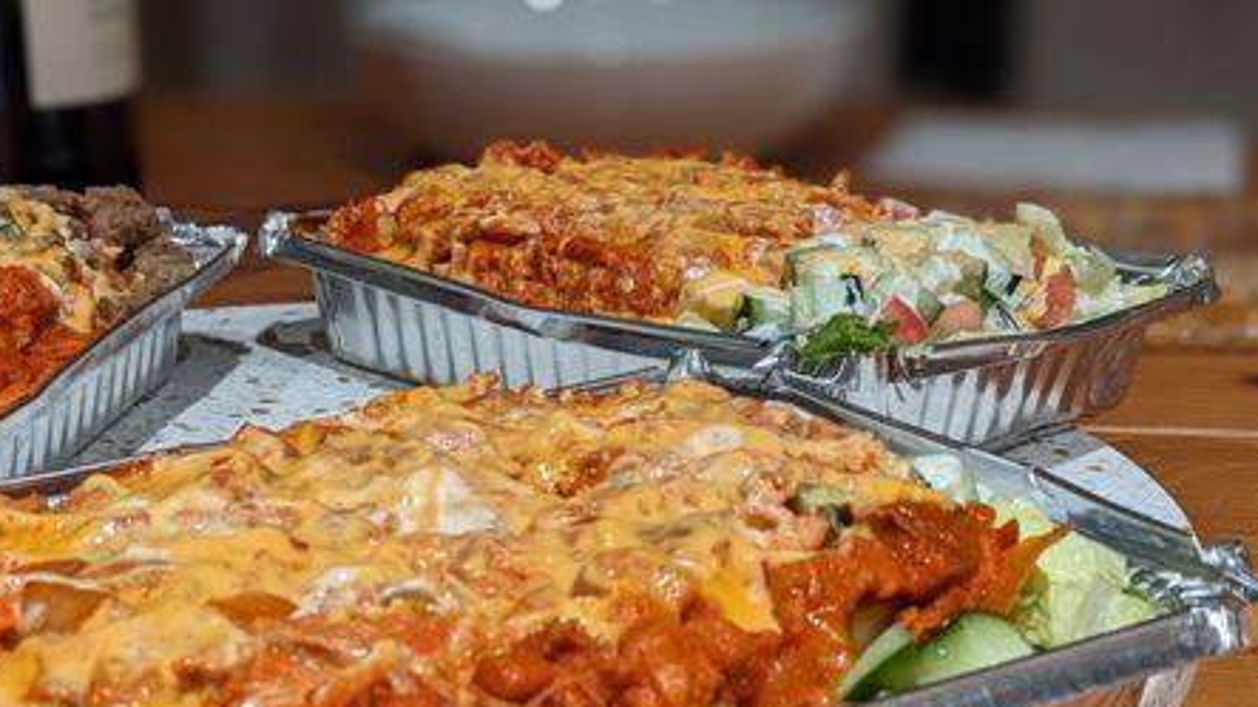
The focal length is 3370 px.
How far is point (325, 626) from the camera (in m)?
0.498
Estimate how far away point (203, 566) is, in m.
0.509
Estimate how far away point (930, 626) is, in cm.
52.8
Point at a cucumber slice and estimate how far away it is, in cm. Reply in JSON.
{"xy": [952, 654], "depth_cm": 52.9}
